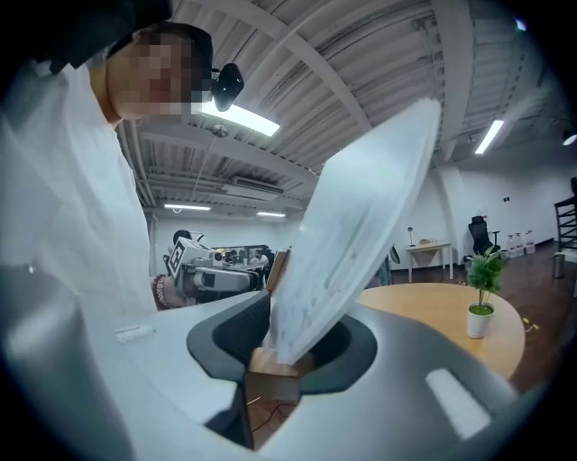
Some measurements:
Nearer to camera: the surface at (288,108), or the surface at (196,180)?
A. the surface at (196,180)
B. the surface at (288,108)
B. the surface at (288,108)
What's the range from the camera to the surface at (226,163)?
A. 2.71 m
B. 4.92 m
A. 2.71 m
In this photo, does the surface at (227,158) lie less than 5 m from the point the shot was taken from?
A. No
B. Yes
B. Yes
